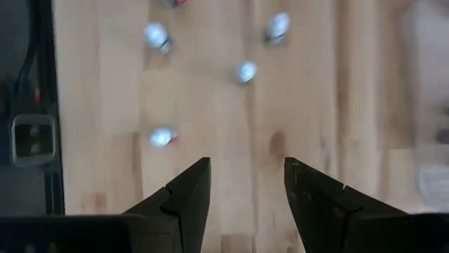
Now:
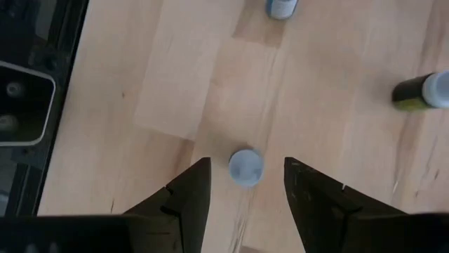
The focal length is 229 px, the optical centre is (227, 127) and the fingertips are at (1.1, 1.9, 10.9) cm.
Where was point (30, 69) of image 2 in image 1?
[37, 114]
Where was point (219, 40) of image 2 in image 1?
[136, 74]
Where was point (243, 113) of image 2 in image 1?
[161, 109]
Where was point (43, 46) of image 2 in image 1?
[39, 103]
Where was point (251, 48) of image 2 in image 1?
[156, 73]
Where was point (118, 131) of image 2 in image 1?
[96, 140]
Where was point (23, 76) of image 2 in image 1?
[36, 124]
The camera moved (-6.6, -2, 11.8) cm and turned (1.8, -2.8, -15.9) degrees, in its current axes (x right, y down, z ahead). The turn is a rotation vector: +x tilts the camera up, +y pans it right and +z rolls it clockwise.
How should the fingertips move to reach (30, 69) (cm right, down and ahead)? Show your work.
Match in image 1: (37, 114)
Lens distortion: small, but the shift is too small to rely on once the turn is undone
Estimated depth ≈ 13.0 cm
Right of the camera ≈ -11.4 cm
Down from the camera ≈ -3.3 cm
From the fingertips = (right, down, depth) - fingertips = (-11.4, -3.3, 13.0) - (1.1, 1.9, 10.9) = (-12.5, -5.2, 2.1) cm
Between the fingers? no
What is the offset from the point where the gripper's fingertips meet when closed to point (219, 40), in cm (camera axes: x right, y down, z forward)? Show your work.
Match in image 1: (136, 74)
Lens distortion: small
With the camera's turn undone = (136, 74) rotated by (-1.8, 2.8, 15.9) degrees = (166, 61)
Parallax in x = 166 - 219 = -53 px
Pixels from centre = 166 - 227 = -61 px
Depth = (focal length * move right - pixels from centre * move ahead) / parallax = (229 * (-6.6) - (-61) * 11.8) / (-53) = (-1511.4 - (-719.8)) / (-53) = -791.6 / (-53) = 14.9 cm
Right of the camera = (x - centre x) * depth / focal length = (219 - 227) * 14.9 / 229 = -0.5 cm
Down from the camera = (y - centre y) * depth / focal length = (40 - 127) * 14.9 / 229 = -5.7 cm
From the fingertips = (right, down, depth) - fingertips = (-0.5, -5.7, 14.9) - (1.1, 1.9, 10.9) = (-1.6, -7.6, 4.0) cm
Between the fingers? no
